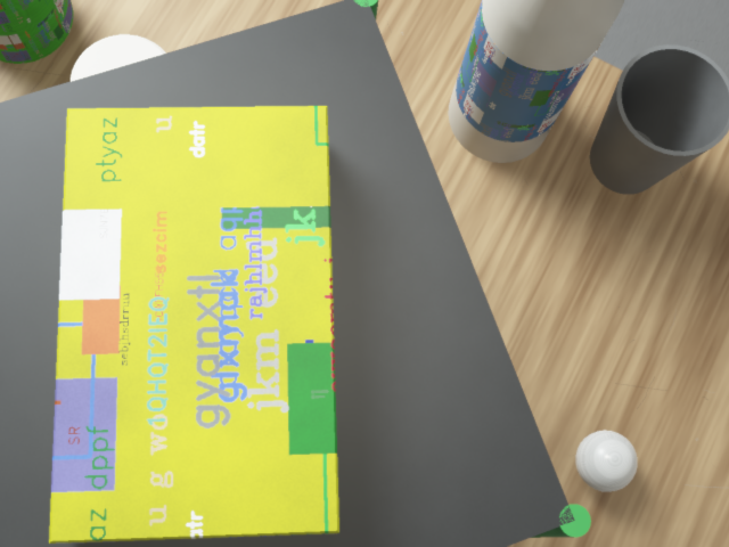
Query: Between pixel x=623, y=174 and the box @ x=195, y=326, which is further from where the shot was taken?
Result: pixel x=623, y=174
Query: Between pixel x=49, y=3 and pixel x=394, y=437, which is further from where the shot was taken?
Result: pixel x=49, y=3
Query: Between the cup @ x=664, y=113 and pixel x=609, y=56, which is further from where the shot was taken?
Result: pixel x=609, y=56
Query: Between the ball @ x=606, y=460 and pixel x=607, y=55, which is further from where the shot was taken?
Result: pixel x=607, y=55
